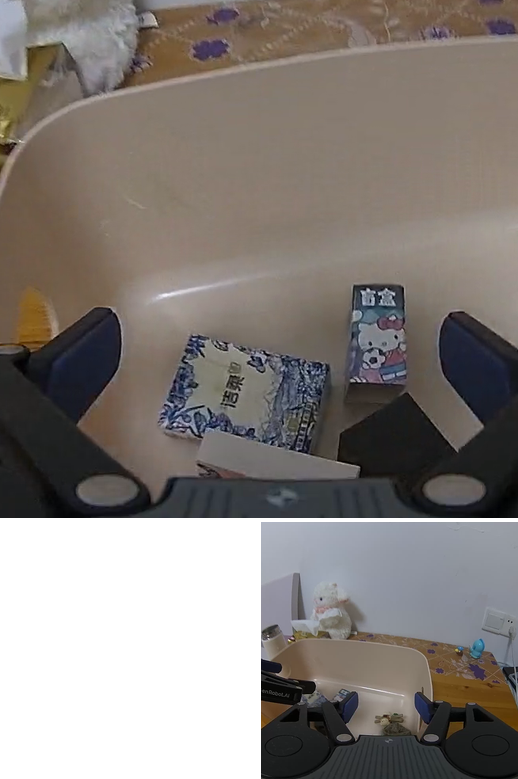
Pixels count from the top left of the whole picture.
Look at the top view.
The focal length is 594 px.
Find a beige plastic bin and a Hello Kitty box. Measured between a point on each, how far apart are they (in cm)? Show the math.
Beige plastic bin: pixel (361, 104), depth ≈ 24.8 cm
Hello Kitty box: pixel (378, 334), depth ≈ 24.5 cm
Offset in the image plane ≈ 9.8 cm
Depth offset = 24.8 − 24.5 = 0.3 cm
Total distance = √(offset in the image plane² + depth offset²) = √(9.8² + 0.3²) = 9.8 cm
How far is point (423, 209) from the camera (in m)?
0.294
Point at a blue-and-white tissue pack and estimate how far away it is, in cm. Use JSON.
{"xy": [247, 394], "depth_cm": 22.9}
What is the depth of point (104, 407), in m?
0.238
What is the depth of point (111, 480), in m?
0.062
